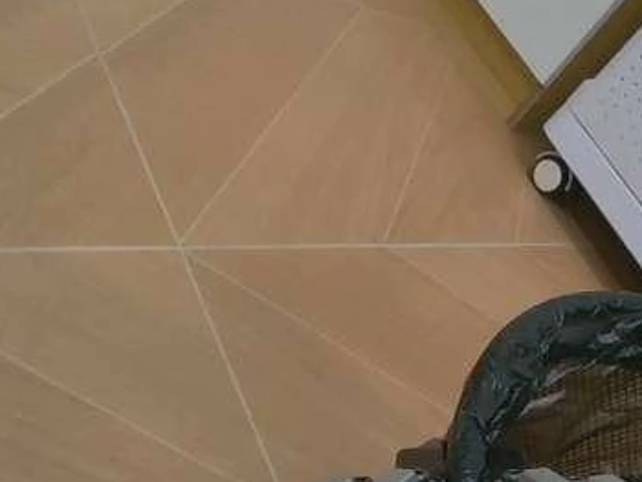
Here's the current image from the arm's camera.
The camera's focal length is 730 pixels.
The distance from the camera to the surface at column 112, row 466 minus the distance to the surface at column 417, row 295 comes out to -21.6 cm.
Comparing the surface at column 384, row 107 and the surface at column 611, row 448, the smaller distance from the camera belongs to the surface at column 611, row 448.
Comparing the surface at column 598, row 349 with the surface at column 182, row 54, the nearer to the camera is the surface at column 598, row 349.
